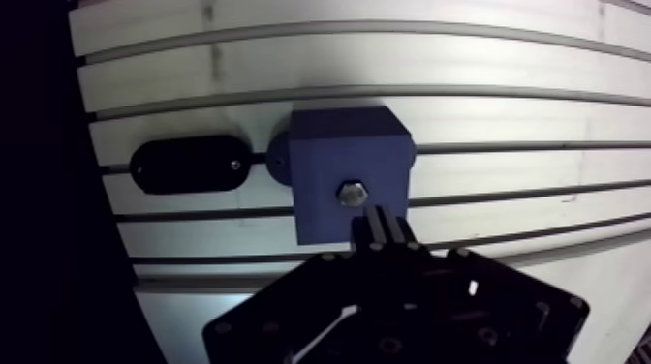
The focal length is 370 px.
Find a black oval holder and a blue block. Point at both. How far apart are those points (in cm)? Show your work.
Black oval holder: at (189, 165), depth ~ 28.5 cm
Blue block: at (344, 165), depth ~ 22.5 cm
Gap in the image plane ~ 11.7 cm
Depth gap = 28.5 - 22.5 = 6.0 cm
Distance = sqrt(gap in the image plane**2 + depth gap**2) = sqrt(11.7**2 + 6.0**2) = 13.1 cm
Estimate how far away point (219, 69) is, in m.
0.265
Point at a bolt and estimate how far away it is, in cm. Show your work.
Location: (352, 192)
Edge pixels: (336, 193), (368, 193)
Size in the image = 368 - 336 = 32 px
Real size ~ 2.0 cm
Distance = focal length * real size / size in the image = 370 * 2.0 / 32 = 23.1 cm
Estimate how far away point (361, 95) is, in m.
0.280
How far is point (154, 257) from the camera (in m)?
0.348
